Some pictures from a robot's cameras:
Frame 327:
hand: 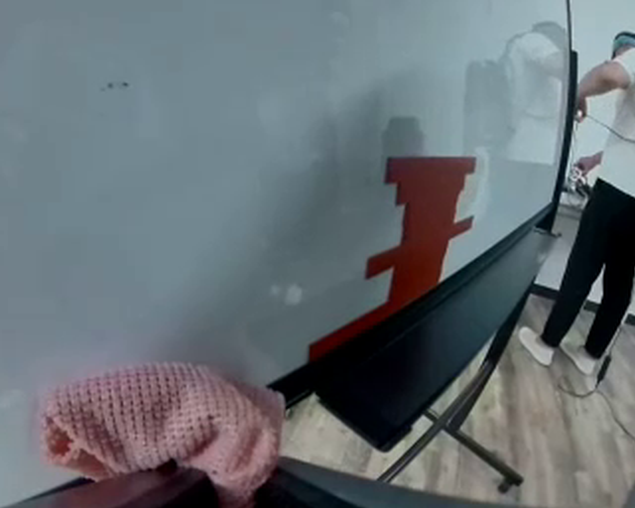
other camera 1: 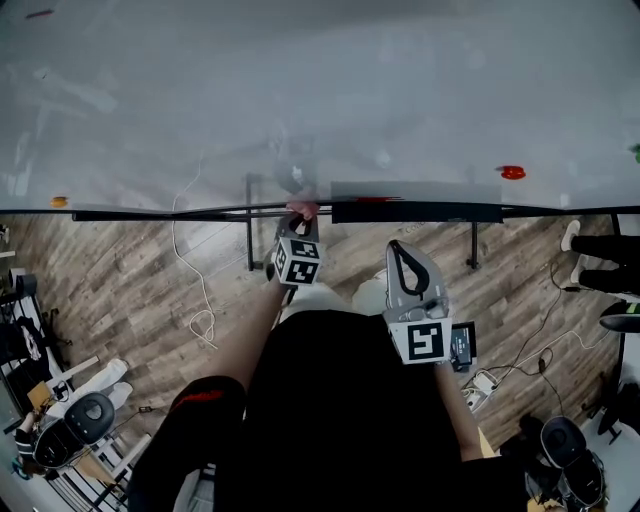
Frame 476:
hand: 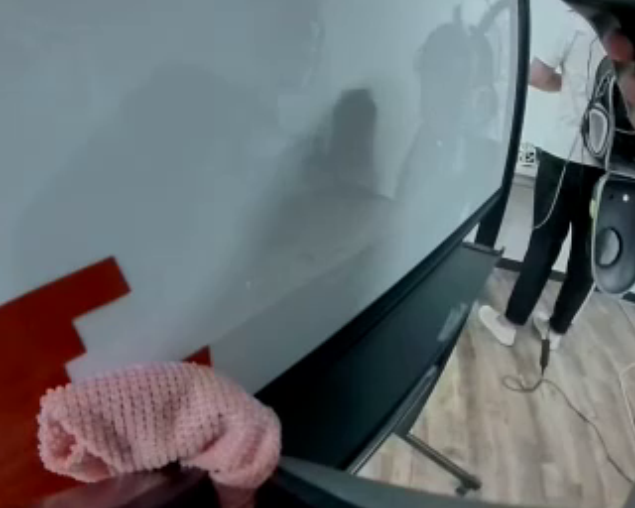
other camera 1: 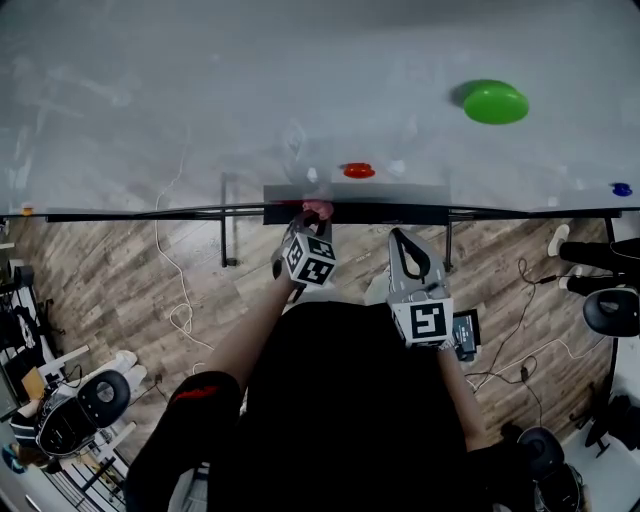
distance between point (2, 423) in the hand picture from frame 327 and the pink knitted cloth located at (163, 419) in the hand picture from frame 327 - 2 inches
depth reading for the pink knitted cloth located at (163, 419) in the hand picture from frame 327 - 3 inches
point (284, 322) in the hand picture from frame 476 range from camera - 5 inches
